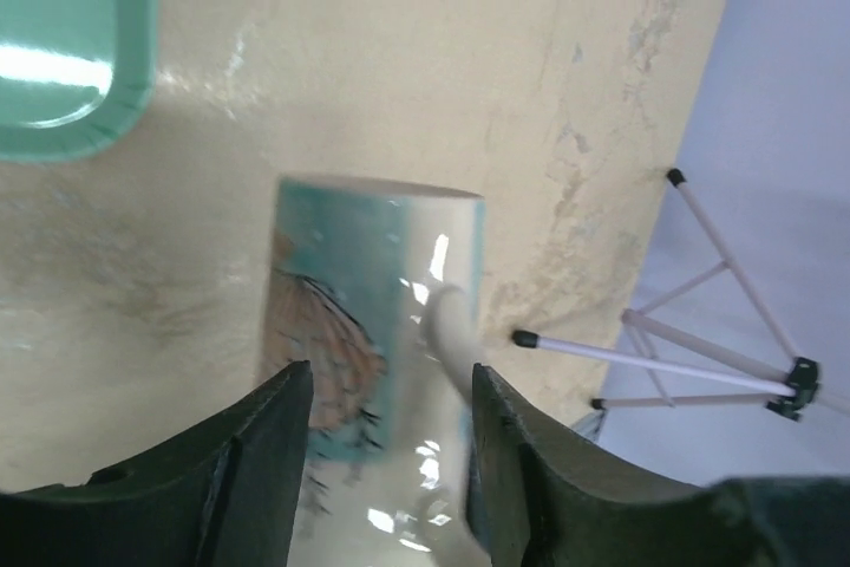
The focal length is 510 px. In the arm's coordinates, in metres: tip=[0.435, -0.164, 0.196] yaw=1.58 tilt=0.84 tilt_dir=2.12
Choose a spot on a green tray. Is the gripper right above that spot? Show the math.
Green tray: at (33, 67)
Going straight down, the gripper lands at: (364, 353)
Gap right in the image ≈ -0.038 m
Gap up in the image ≈ 0.076 m
Image right, in the arm's axes = (cos(yaw), sin(yaw)) = (cos(1.58), sin(1.58)) = (-0.009, 1.000)
Image up, in the arm's axes = (-sin(yaw), cos(yaw)) = (-1.000, -0.009)
Move = gap right · image right + gap up · image up = -0.038 · (-0.009, 1.000) + 0.076 · (-1.000, -0.009) = (-0.076, -0.039) m
Goal = tip + move = (0.435, -0.164) + (-0.076, -0.039) = (0.359, -0.203) m
Length of the move = √((-0.076)² + (-0.039)²) = 0.085 m
Lined up (within 0.02 m)? 0.085 ≥ 0.02, so no
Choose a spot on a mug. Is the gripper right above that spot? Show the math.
Mug: at (378, 239)
Going straight down, the gripper lands at: (364, 353)
Gap right in the image ≈ 0.009 m
Gap up in the image ≈ 0.034 m
Image right, in the arm's axes = (cos(yaw), sin(yaw)) = (cos(1.58), sin(1.58)) = (-0.009, 1.000)
Image up, in the arm's axes = (-sin(yaw), cos(yaw)) = (-1.000, -0.009)
Move = gap right · image right + gap up · image up = 0.009 · (-0.009, 1.000) + 0.034 · (-1.000, -0.009) = (-0.034, 0.009) m
Goal = tip + move = (0.435, -0.164) + (-0.034, 0.009) = (0.401, -0.155) m
Length of the move = √((-0.034)² + 0.009²) = 0.035 m
Lined up (within 0.02 m)? 0.035 ≥ 0.02, so no
